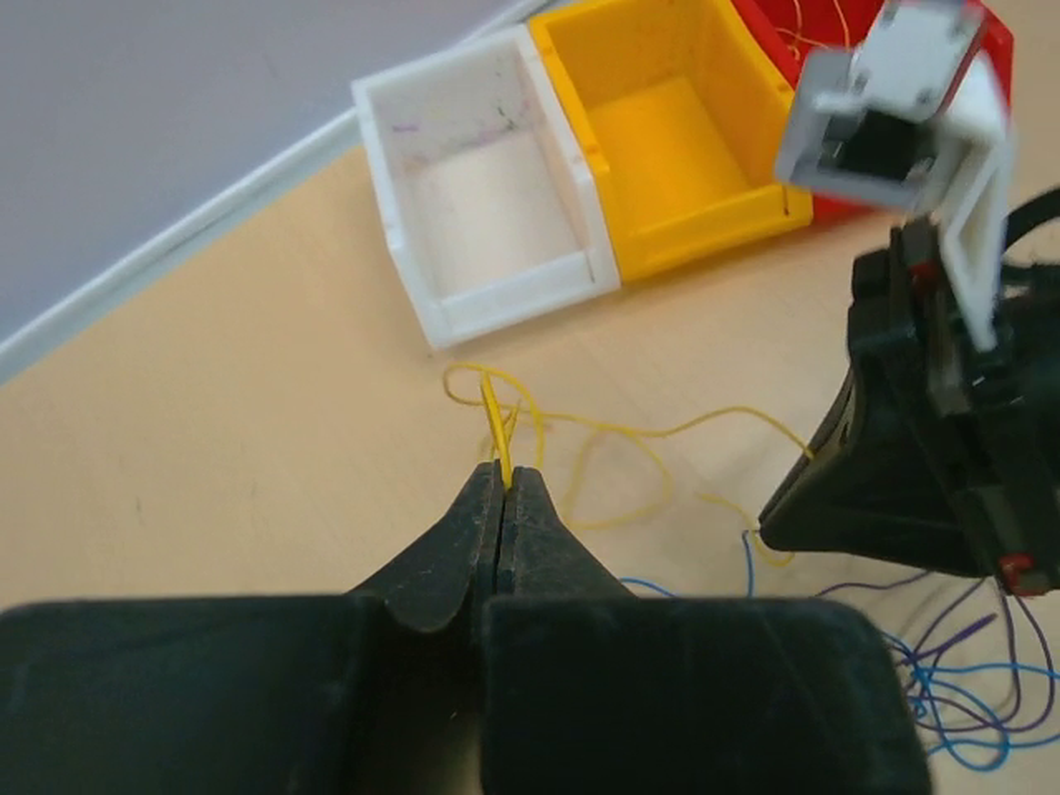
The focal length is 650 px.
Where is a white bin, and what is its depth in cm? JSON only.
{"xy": [491, 214], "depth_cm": 45.3}
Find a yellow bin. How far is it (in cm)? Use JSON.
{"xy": [674, 100], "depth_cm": 46.5}
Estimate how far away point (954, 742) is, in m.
0.299
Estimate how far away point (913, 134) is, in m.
0.142
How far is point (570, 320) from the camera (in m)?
0.415
